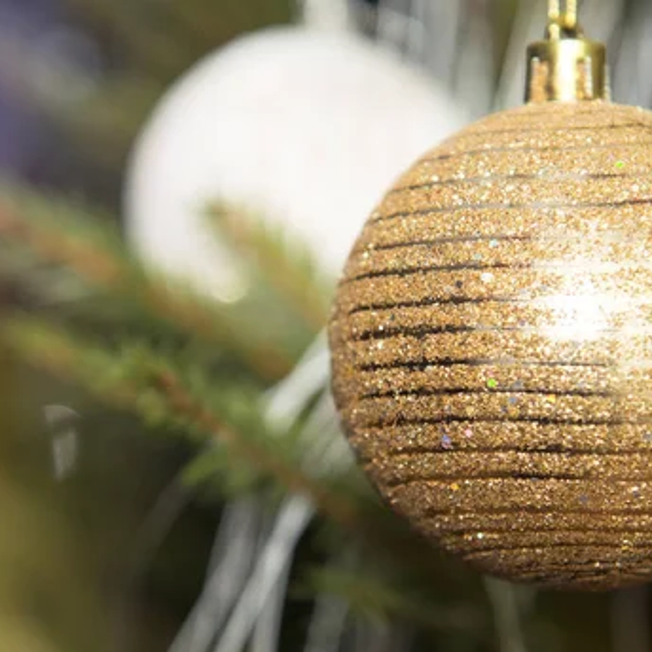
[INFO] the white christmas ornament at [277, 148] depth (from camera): 15.5 inches
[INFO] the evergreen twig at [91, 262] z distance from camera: 15.2 inches
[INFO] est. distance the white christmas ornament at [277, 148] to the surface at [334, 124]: 0.4 inches
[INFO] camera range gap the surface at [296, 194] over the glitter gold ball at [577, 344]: 4.5 inches
